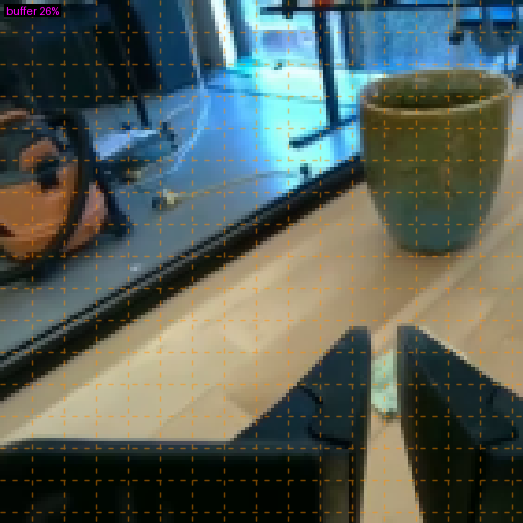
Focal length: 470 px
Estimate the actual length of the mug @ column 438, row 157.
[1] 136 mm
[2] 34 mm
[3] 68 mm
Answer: 1
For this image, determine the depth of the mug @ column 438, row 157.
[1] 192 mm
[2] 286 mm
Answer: 2
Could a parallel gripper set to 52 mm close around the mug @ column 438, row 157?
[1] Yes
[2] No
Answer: 2
